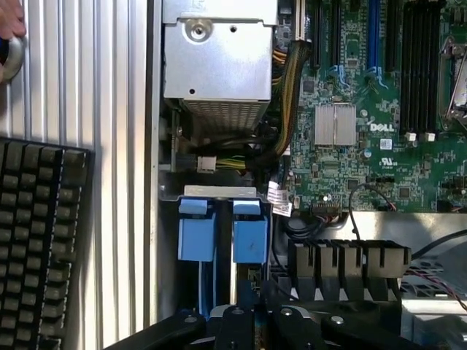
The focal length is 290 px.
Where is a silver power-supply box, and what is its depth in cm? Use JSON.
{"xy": [217, 40], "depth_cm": 16.4}
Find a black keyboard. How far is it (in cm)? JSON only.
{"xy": [44, 178], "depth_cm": 29.5}
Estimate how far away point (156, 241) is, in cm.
16.2
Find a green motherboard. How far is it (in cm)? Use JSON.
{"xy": [420, 171], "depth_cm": 31.1}
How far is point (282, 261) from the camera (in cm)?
31.8
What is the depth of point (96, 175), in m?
0.333
